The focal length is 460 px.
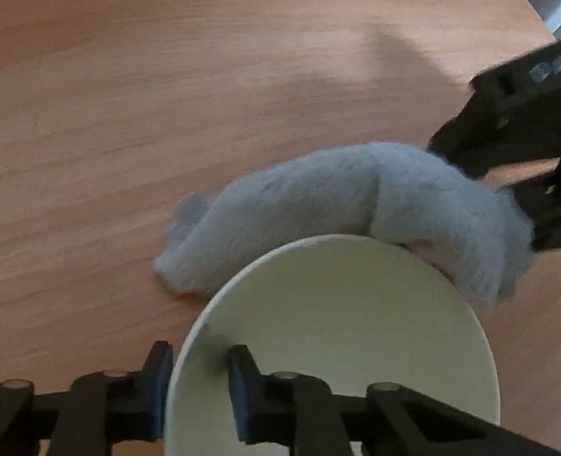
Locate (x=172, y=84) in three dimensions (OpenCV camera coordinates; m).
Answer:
(-0.054, -0.075, 0.226)

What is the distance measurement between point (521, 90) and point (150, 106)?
0.168 meters

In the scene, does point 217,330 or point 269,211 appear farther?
point 269,211

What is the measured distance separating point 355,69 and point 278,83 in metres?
0.058

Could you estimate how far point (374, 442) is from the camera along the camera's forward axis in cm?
8.6

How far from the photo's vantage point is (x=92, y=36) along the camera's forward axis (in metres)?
0.222

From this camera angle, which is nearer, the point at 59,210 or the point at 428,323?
the point at 428,323

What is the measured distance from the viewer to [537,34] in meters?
0.395

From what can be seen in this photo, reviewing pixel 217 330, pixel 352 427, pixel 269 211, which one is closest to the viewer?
pixel 352 427

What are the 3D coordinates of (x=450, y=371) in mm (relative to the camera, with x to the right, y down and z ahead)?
(65, 51, 157)

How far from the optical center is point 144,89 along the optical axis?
22.0cm

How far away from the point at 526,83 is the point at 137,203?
16.3cm

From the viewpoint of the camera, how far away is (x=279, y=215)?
15.8cm

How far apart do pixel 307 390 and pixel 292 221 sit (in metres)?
0.073

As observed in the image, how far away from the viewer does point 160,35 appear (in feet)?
0.772

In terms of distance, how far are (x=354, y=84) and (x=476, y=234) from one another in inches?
5.82

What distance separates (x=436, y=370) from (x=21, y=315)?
6.44 inches

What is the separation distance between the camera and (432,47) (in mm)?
312

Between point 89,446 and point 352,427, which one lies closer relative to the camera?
point 89,446

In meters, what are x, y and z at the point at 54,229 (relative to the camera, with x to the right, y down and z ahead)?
(-0.096, 0.001, 0.180)

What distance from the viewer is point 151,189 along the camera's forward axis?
0.202 metres

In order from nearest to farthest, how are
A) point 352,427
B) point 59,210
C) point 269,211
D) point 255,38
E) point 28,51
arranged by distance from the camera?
point 352,427, point 269,211, point 59,210, point 28,51, point 255,38

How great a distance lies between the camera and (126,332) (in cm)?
17.6
